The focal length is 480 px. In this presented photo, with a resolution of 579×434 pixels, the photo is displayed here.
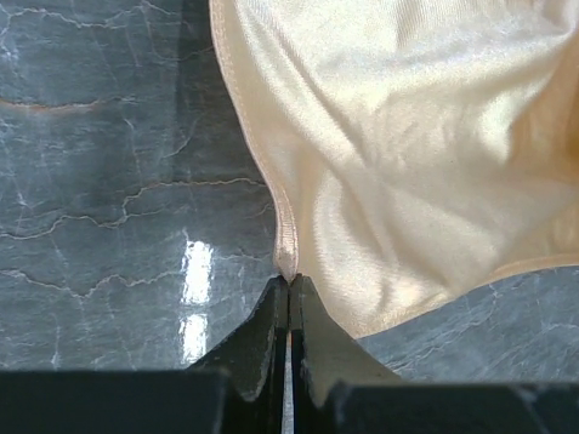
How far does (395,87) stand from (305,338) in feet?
0.47

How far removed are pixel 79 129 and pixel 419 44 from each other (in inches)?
5.60

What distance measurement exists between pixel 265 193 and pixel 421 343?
13.2 centimetres

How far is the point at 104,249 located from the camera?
0.575 ft

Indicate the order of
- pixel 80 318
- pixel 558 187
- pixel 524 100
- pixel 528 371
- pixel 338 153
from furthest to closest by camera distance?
pixel 528 371
pixel 558 187
pixel 524 100
pixel 338 153
pixel 80 318

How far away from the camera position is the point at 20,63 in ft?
0.49

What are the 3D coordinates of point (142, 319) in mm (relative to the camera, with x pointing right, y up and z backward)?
(-58, -41, -188)

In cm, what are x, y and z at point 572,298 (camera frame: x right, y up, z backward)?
(19.2, -5.6, -31.6)

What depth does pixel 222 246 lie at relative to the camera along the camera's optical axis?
196 millimetres

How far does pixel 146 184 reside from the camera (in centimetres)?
17.6

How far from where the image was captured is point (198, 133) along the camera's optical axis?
180 mm

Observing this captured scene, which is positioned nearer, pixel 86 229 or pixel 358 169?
pixel 86 229

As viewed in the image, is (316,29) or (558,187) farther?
(558,187)

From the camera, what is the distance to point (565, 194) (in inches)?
10.59

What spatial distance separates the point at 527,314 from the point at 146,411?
0.32 metres

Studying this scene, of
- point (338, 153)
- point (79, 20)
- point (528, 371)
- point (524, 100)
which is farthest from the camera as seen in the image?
point (528, 371)

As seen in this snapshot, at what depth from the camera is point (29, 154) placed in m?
0.16

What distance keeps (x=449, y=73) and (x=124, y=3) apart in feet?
0.45

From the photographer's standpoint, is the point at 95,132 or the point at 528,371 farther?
the point at 528,371

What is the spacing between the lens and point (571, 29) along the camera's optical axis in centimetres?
23.3

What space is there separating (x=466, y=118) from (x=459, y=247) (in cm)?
6.7

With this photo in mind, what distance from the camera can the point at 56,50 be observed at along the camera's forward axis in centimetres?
15.4

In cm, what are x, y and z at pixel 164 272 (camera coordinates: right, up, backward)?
(-4.9, -2.2, -18.7)
